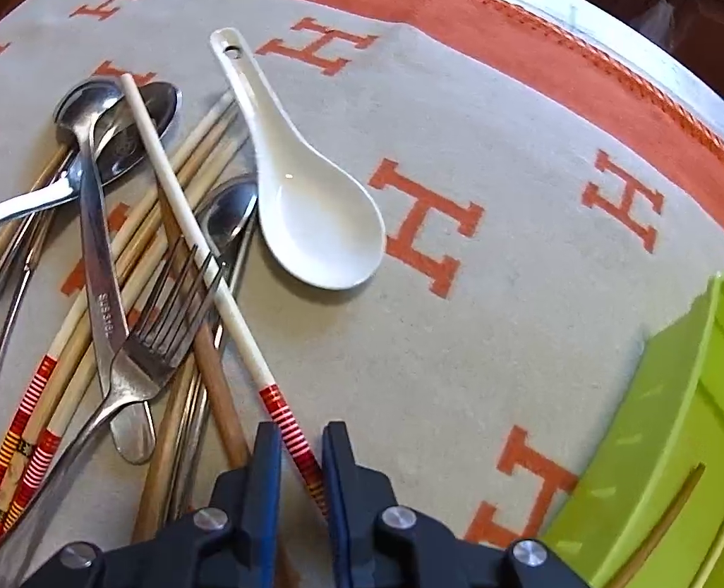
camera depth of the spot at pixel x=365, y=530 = 7.7 cm.
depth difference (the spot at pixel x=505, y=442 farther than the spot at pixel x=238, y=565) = 6.9 cm.
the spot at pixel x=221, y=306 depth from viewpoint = 13.9 cm.
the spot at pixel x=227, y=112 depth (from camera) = 17.6 cm.
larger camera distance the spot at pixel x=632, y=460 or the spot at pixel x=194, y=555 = The spot at pixel x=632, y=460.
